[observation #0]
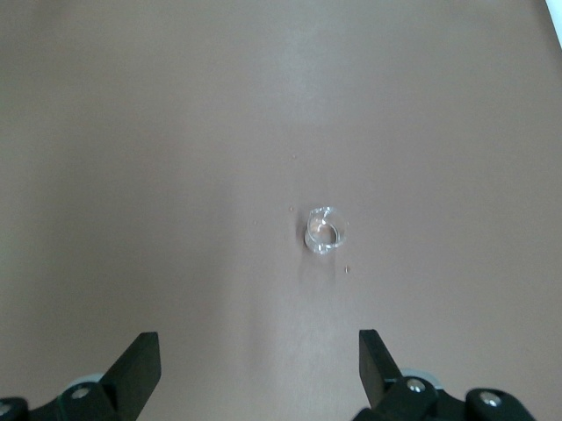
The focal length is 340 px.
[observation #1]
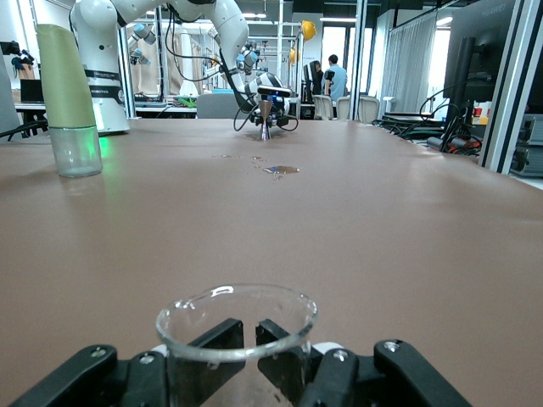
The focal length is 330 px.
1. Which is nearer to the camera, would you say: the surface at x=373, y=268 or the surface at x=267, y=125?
the surface at x=373, y=268
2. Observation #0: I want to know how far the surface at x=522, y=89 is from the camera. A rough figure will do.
about 559 mm
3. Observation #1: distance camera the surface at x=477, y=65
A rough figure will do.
about 1080 mm
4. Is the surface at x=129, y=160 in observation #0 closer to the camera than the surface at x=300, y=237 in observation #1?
no
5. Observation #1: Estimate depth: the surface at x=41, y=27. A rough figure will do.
about 488 mm
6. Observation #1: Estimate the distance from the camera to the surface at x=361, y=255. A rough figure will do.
about 316 mm
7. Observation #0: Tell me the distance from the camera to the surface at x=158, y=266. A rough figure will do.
about 450 mm
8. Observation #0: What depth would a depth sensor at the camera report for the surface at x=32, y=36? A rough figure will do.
about 549 mm
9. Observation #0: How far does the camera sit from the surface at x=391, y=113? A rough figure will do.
about 534 mm
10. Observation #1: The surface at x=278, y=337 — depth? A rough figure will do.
about 125 mm
